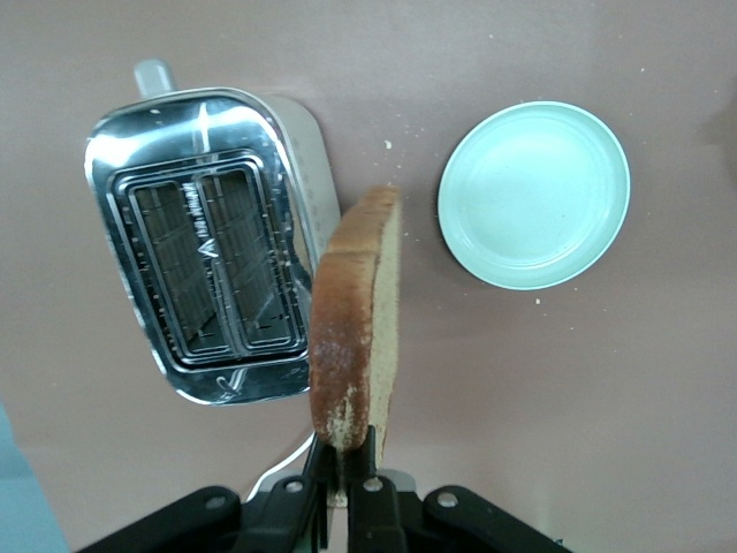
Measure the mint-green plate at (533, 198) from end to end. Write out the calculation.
Physical span ≈ 19.8 cm
Edges: (439, 195), (629, 195)
Apparent span = 629 − 439 = 190 px
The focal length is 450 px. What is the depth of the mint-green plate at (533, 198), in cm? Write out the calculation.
Distance from the camera = focal length × physical span ÷ apparent span = 450 × 19.8 ÷ 190 = 46.9 cm
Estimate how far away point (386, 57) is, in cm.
44.8
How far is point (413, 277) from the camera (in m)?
0.528
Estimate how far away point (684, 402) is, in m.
0.575
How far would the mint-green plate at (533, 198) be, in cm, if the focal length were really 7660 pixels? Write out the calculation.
Distance from the camera = focal length × physical span ÷ apparent span = 7660 × 19.8 ÷ 190 = 798.3 cm
